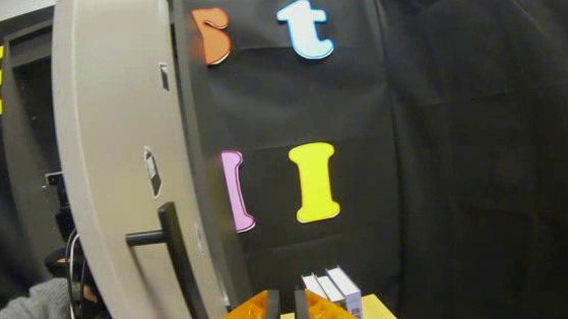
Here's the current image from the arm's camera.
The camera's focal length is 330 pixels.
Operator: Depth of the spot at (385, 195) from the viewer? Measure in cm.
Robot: 114.2 cm
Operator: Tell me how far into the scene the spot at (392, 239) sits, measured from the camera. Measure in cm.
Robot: 115.5 cm
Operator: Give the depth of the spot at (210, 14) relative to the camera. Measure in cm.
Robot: 102.1 cm
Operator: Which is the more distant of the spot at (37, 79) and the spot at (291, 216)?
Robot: the spot at (291, 216)
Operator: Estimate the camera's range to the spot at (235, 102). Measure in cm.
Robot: 105.0 cm
